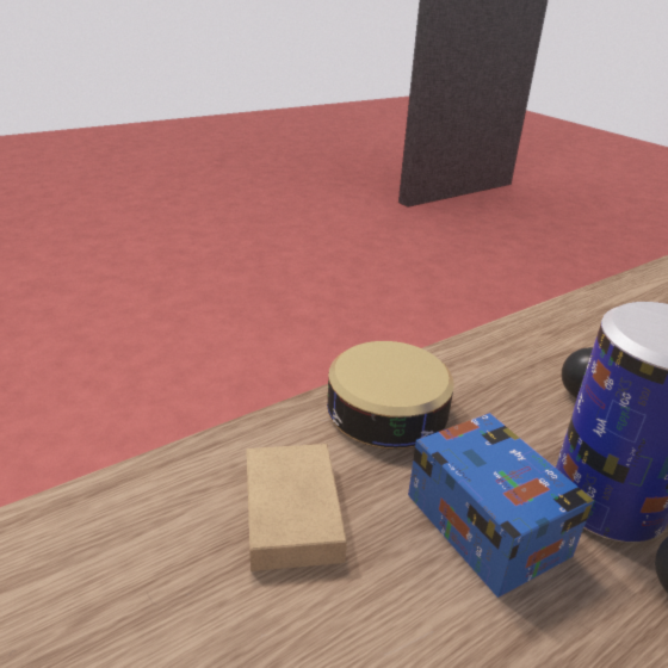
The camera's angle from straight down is 59 deg.
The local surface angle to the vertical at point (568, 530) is 0 deg.
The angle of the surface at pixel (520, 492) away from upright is 90 deg.
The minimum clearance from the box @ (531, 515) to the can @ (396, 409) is 3.0 centimeters.
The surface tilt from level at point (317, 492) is 0 deg.
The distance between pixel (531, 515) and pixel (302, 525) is 11.6 centimeters.
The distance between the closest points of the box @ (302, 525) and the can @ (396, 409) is 2.6 centimeters.
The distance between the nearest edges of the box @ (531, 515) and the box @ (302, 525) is 4.5 centimeters.
